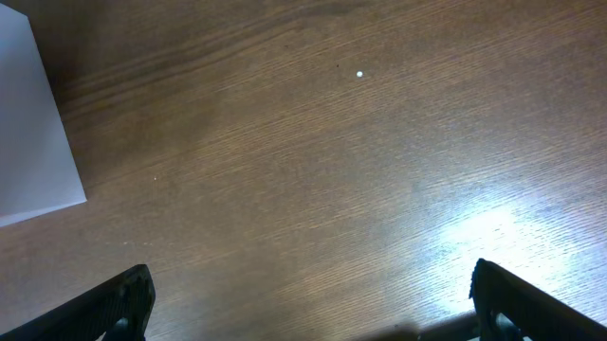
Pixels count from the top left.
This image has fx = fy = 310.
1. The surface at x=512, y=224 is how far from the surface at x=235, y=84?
Approx. 29.6 centimetres.
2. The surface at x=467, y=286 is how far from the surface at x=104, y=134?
Approx. 32.8 centimetres.
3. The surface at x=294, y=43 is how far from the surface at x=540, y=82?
Approx. 23.3 centimetres.
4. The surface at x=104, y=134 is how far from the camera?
Approx. 30.0 centimetres.
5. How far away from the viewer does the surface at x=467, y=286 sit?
Approx. 8.6 centimetres.
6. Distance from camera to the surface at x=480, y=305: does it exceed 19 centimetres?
Nope.
